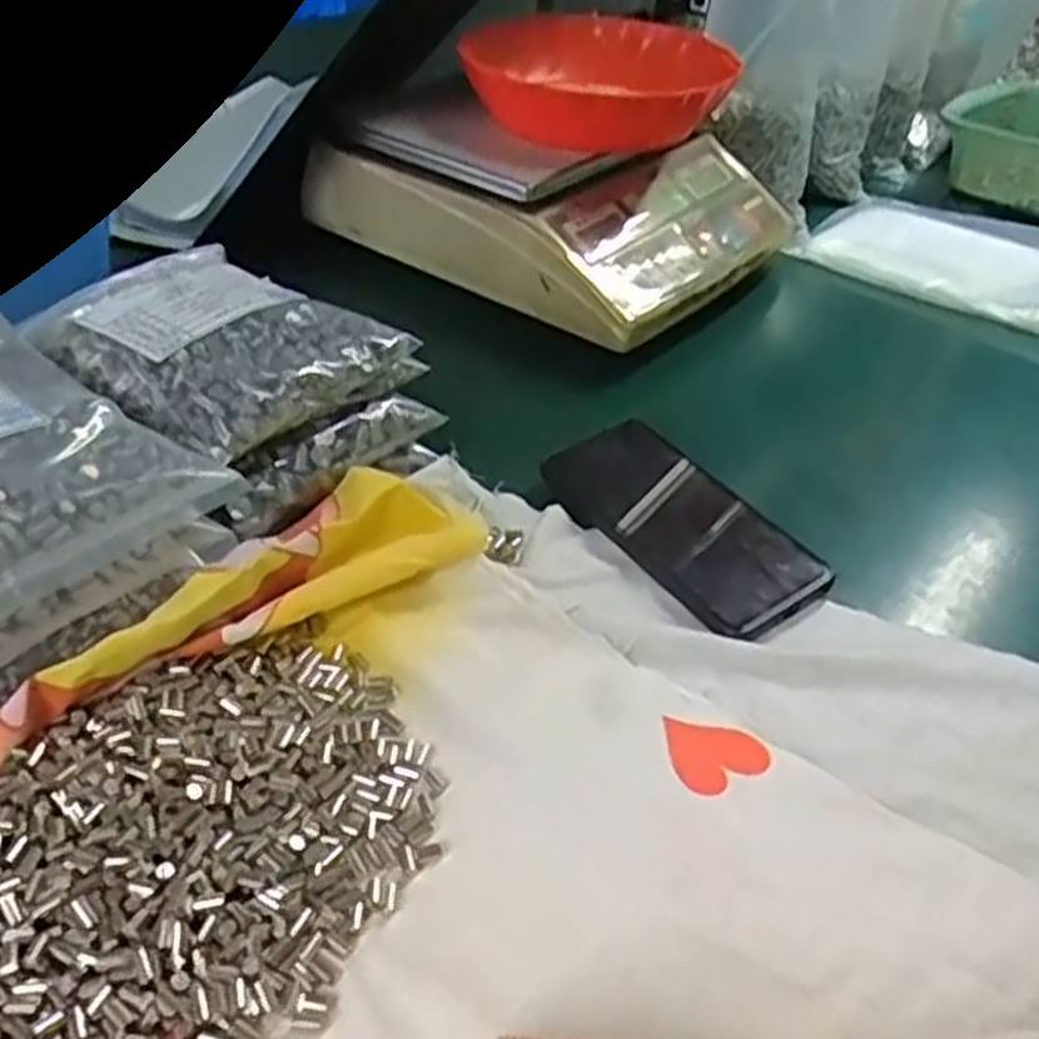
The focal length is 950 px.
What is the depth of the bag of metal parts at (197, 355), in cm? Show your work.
Edges: (19, 327), (424, 371)
Real size parallel to the image plane: about 21.6 cm
Size in pixels = sqrt((424 - 19)^2 + (371 - 327)^2) = 407 px
Distance from the camera = focal length * real size / size in pixels = 950 * 21.6 / 407 = 50.4 cm
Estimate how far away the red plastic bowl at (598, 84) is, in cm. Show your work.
Edges: (459, 61), (740, 73)
Real size parallel to the image plane: about 21.5 cm
Size in pixels = sqrt((740 - 459)^2 + (73 - 61)^2) = 281 px
Distance from the camera = focal length * real size / size in pixels = 950 * 21.5 / 281 = 72.7 cm
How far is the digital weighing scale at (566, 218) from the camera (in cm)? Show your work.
Edges: (344, 110), (745, 277)
Real size parallel to the image plane: about 35.7 cm
Size in pixels = sqrt((745 - 344)^2 + (277 - 110)^2) = 434 px
Distance from the camera = focal length * real size / size in pixels = 950 * 35.7 / 434 = 78.1 cm
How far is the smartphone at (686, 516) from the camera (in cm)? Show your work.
Edges: (572, 444), (792, 614)
Real size parallel to the image plane: about 15.2 cm
Size in pixels = sqrt((792 - 572)^2 + (614 - 444)^2) = 278 px
Distance from the camera = focal length * real size / size in pixels = 950 * 15.2 / 278 = 51.9 cm
